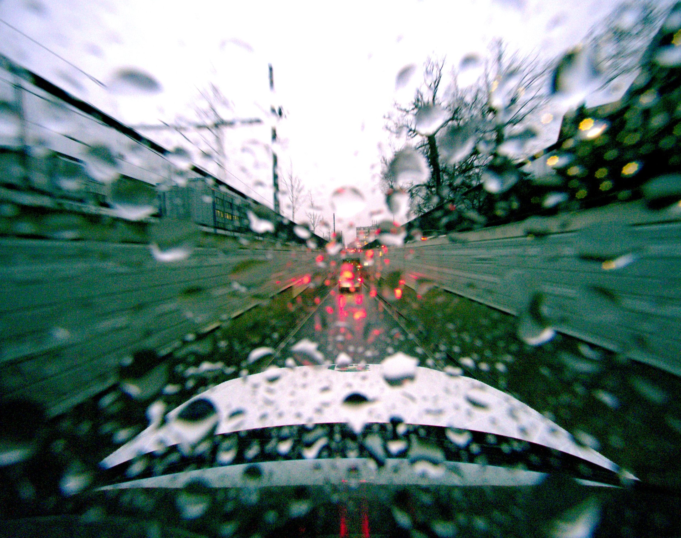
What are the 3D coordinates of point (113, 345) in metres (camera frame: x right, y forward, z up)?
(-2.08, 2.29, -0.69)

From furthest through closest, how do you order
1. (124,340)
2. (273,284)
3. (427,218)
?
(427,218) → (273,284) → (124,340)

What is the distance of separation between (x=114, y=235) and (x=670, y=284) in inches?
193

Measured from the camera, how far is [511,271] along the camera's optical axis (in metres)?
4.24

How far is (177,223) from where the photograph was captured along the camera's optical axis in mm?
3473

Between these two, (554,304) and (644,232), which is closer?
(644,232)

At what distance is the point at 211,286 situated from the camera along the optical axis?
3.95 metres

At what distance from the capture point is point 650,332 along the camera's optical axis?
2.29 m

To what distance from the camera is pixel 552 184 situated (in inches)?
141

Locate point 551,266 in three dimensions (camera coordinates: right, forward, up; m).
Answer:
(2.72, 3.37, 0.01)

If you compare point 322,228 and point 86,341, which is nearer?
point 86,341

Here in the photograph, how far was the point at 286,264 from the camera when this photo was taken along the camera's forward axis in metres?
8.77

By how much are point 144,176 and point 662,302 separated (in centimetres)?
529

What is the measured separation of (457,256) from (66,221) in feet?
21.8

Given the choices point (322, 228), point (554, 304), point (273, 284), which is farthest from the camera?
point (322, 228)

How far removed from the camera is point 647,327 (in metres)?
2.32

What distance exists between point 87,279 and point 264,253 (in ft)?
14.3

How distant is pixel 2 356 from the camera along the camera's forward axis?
1.57 metres

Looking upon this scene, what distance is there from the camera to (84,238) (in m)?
2.09

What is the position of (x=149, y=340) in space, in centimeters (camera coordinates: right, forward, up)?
(-208, 271, -77)

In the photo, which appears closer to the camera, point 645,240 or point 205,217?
point 645,240

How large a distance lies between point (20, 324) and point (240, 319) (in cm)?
325

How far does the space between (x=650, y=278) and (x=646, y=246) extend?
0.29 metres
